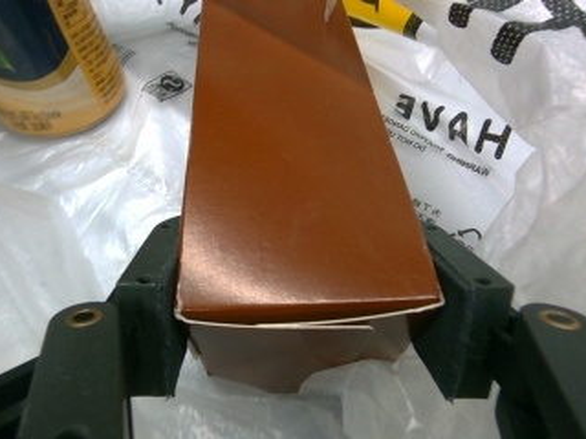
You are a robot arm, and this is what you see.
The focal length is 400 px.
The range from the camera to the surface at <15, 202> is 14.4 centimetres.
From the lens, the surface at <383, 203> is about 8.3 centimetres away.
From the lens, the surface at <381, 275> is about 7.3 centimetres away.
Checking the surface at <253, 322> against the surface at <434, 191>, the farther from the camera turns out to be the surface at <434, 191>.
The estimated depth of the surface at <259, 214> from the camera is 7.8 centimetres.
Measured in 3D, the distance from the surface at <434, 191> to the surface at <383, 203> is 8.0 centimetres.
